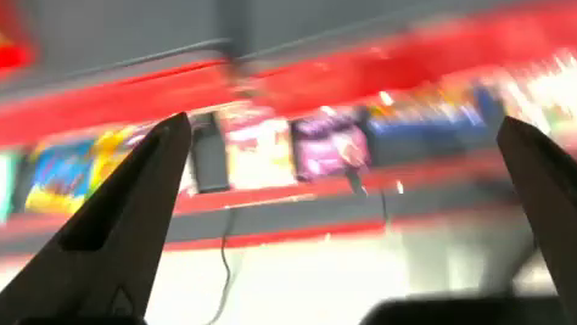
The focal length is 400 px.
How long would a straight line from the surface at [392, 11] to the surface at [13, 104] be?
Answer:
approx 278 millimeters
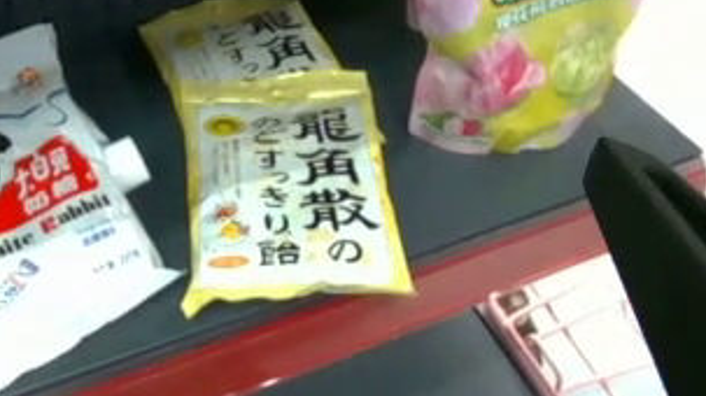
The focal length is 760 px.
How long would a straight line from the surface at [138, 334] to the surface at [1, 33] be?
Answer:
approx 280 millimeters
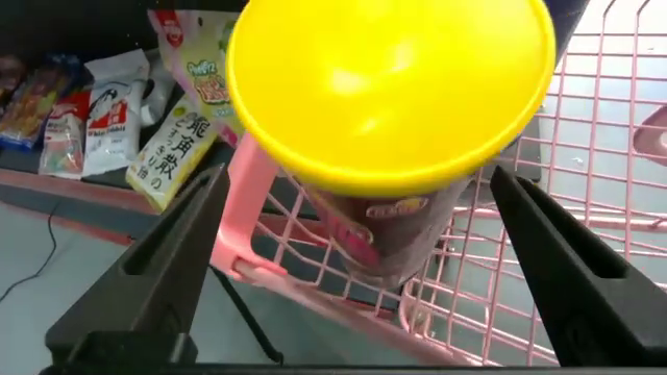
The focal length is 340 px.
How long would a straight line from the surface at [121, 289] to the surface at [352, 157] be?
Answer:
approx 55 millimeters
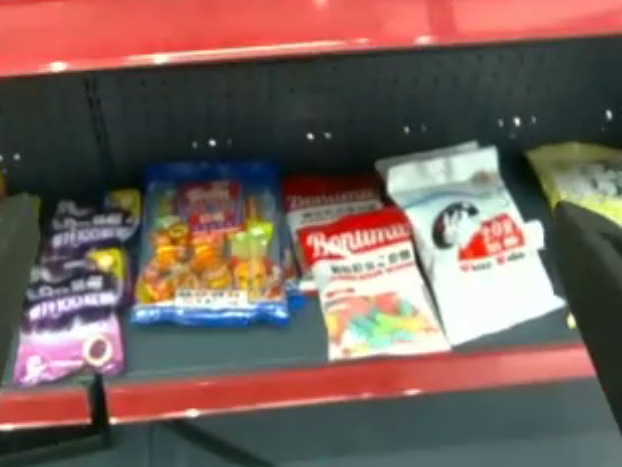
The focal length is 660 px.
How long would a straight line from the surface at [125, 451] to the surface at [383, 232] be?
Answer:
approx 561 millimeters
